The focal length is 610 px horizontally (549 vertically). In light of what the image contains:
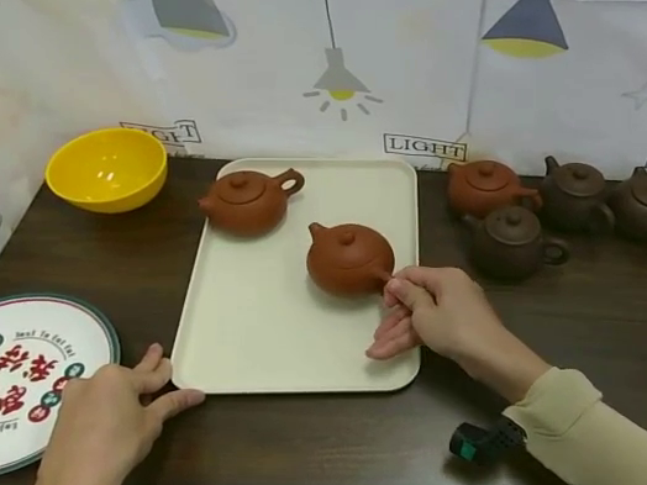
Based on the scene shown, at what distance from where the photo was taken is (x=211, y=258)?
0.649 metres

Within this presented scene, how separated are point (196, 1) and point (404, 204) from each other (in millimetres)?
283

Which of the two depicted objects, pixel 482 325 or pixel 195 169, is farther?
pixel 195 169

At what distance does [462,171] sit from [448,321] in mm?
224

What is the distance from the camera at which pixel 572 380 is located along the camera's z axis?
400mm

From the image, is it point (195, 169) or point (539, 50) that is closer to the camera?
point (539, 50)

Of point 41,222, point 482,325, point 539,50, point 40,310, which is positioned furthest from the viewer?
point 41,222

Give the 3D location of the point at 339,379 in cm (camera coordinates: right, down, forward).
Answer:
(1.6, 13.3, 53.6)

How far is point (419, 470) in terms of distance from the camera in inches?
19.03

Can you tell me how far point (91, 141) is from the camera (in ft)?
2.376

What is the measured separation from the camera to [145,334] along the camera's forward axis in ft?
2.011

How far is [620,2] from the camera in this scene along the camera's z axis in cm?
46.2

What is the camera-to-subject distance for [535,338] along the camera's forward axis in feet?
1.790

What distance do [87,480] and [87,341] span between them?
222 millimetres

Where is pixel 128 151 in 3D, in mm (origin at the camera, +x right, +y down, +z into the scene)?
(-204, -109, 724)

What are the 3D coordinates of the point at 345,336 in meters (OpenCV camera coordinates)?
(0.022, 0.097, 0.570)

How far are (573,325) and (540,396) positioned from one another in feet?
0.582

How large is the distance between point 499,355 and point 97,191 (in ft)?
1.571

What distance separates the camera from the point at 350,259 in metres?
0.547

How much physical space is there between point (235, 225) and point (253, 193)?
0.041 metres

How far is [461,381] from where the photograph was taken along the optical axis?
532 millimetres

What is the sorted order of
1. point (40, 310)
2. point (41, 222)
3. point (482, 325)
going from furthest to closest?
point (41, 222)
point (40, 310)
point (482, 325)
